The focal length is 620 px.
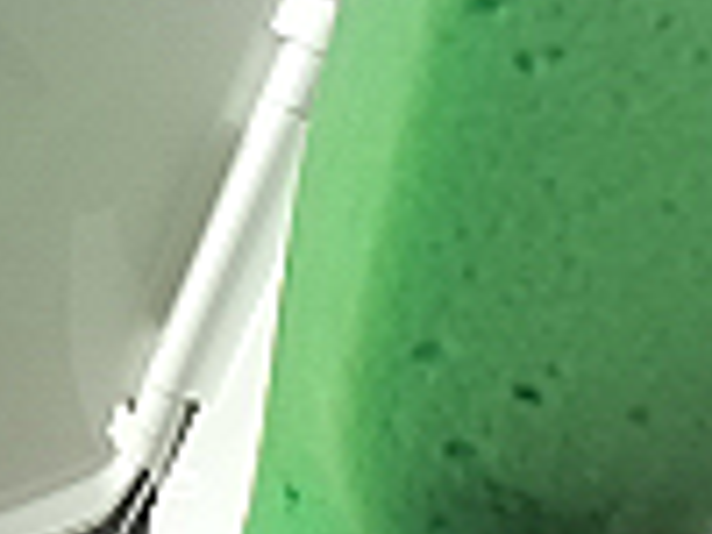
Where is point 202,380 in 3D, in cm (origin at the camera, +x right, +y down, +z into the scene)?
(-6.8, 5.0, 27.2)

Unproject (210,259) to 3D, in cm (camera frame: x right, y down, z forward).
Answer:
(-6.1, -0.3, 25.5)

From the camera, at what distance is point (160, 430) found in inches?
10.94

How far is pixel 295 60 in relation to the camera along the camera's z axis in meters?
0.231

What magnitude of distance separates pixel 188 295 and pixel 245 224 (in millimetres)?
41

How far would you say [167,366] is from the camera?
0.271 m

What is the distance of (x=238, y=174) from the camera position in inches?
9.68

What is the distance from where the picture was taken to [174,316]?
0.877 ft

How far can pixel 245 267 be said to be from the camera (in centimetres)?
25.6

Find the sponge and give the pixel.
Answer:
(594,252)

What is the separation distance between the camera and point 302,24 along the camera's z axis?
227 millimetres

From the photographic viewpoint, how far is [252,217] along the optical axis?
9.82 inches
